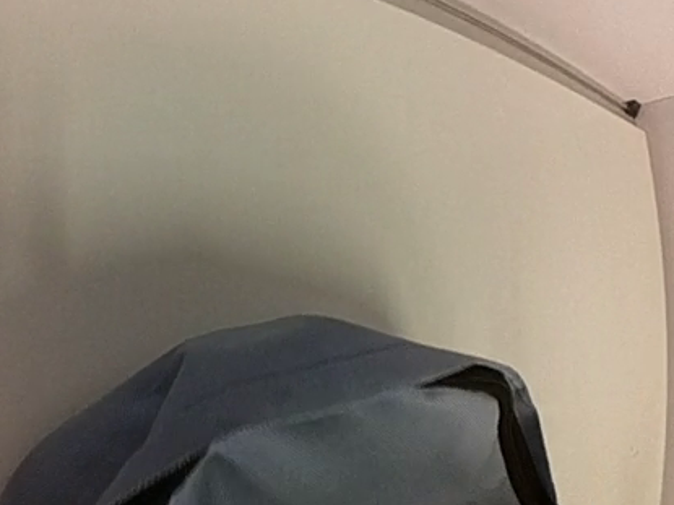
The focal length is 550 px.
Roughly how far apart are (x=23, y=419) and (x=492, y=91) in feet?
1.280

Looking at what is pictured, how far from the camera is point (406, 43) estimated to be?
0.352 meters

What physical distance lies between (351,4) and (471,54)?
12.7 centimetres

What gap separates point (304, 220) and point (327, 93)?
7.5 centimetres

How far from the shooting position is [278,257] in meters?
0.263

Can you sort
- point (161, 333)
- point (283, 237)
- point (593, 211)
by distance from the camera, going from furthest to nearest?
point (593, 211) → point (283, 237) → point (161, 333)

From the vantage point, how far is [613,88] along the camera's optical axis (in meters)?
0.653

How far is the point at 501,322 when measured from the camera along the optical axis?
15.20 inches

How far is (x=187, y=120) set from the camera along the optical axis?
23.8 centimetres

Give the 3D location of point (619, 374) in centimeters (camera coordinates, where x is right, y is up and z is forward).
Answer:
(31.3, -12.9, 54.6)

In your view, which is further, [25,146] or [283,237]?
[283,237]

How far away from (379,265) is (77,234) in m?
0.166

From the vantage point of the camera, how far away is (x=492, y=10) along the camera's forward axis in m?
0.450

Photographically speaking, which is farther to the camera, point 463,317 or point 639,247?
point 639,247

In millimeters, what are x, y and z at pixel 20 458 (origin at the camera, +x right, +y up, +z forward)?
(-117, -78, 174)

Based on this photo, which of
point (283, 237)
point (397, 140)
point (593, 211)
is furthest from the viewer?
point (593, 211)

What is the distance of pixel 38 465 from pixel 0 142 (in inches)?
4.90

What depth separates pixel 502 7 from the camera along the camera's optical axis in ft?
1.463

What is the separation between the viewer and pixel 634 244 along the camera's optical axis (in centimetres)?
60.9

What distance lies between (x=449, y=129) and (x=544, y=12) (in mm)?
203

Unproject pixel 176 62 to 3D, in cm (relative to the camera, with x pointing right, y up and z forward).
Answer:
(-7.2, 8.8, 23.7)

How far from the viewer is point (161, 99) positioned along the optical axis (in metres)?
0.230

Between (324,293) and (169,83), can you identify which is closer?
(169,83)
